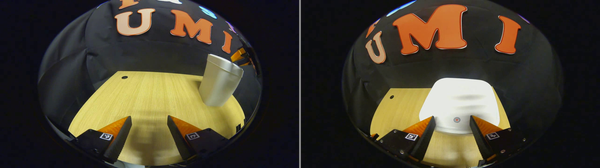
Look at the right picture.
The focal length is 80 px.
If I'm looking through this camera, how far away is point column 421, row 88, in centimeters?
That's 63.0 cm.
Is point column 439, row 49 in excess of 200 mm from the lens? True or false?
True.
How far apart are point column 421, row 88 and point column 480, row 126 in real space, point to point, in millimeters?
My estimate is 618 mm.
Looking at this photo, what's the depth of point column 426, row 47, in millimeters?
299 mm or so.
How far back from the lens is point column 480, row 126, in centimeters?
Around 9.9 cm.
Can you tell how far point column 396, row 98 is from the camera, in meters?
I'd say 0.547 m.
